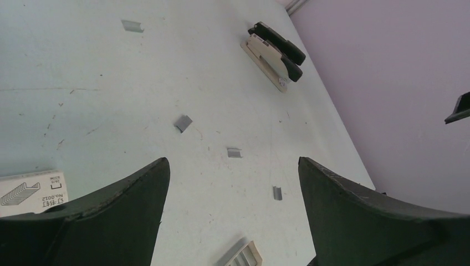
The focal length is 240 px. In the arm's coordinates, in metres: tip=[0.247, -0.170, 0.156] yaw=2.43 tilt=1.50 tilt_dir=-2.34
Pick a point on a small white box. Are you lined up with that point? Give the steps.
Small white box: at (33, 191)
Where the gripper would land if lowered vertically: (140, 213)
Offset right in the image ~ -0.090 m
Offset up in the image ~ -0.004 m
Image right, in the arm's axes = (cos(yaw), sin(yaw)) = (cos(2.43), sin(2.43)) = (-0.757, 0.653)
Image up, in the arm's axes = (-sin(yaw), cos(yaw)) = (-0.653, -0.757)
Move = offset right * image right + offset up * image up = -0.090 * (-0.757, 0.653) + (-0.004) * (-0.653, -0.757) = (0.071, -0.056) m
New position = tip + move = (0.247, -0.170) + (0.071, -0.056) = (0.318, -0.226) m
Distance to move = sqrt(0.071**2 + (-0.056)**2) = 0.090 m
Lined up (within 0.02 m)? 0.090 >= 0.02, so no
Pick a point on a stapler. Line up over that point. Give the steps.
Stapler: at (275, 54)
Where the gripper would land if lowered vertically: (140, 213)
Offset right in the image ~ 0.198 m
Offset up in the image ~ 0.370 m
Image right, in the arm's axes = (cos(yaw), sin(yaw)) = (cos(2.43), sin(2.43)) = (-0.757, 0.653)
Image up, in the arm's axes = (-sin(yaw), cos(yaw)) = (-0.653, -0.757)
Move = offset right * image right + offset up * image up = 0.198 * (-0.757, 0.653) + 0.370 * (-0.653, -0.757) = (-0.391, -0.151) m
New position = tip + move = (0.247, -0.170) + (-0.391, -0.151) = (-0.144, -0.321) m
Distance to move = sqrt((-0.391)**2 + (-0.151)**2) = 0.419 m
Lined up already (within 0.02 m)? 0.419 >= 0.02, so no
